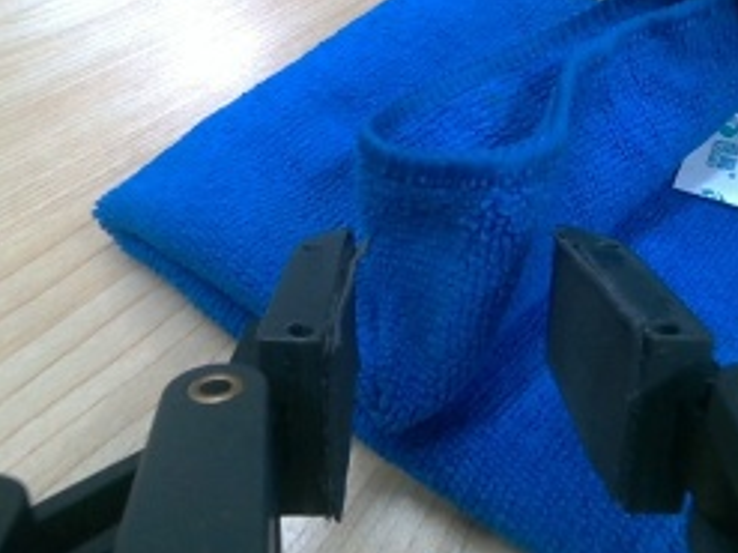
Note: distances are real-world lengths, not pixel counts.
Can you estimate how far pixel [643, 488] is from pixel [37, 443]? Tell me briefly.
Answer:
~12.1 cm
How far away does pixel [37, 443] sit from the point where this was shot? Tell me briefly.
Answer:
Looks like 14.1 cm.
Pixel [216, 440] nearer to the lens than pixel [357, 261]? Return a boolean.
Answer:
true
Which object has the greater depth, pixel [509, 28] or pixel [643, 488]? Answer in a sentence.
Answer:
The more distant is pixel [509, 28].
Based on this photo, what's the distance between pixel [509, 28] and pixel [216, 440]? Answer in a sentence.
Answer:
It's about 16.4 cm.
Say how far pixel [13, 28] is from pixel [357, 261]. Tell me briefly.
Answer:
Estimated: 19.5 cm.
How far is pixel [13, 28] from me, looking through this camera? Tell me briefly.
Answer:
Depth: 22.6 cm.
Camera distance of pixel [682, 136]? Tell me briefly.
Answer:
Roughly 15.2 cm.
